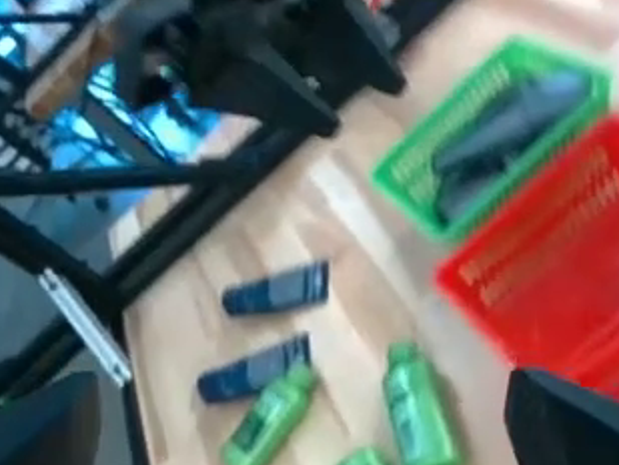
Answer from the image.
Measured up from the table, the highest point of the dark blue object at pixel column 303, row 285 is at 1.9cm.
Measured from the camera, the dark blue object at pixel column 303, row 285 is 57.7cm away.
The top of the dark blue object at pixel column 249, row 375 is 2.3cm above the table.
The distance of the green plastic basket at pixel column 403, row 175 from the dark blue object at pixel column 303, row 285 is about 12.8cm.
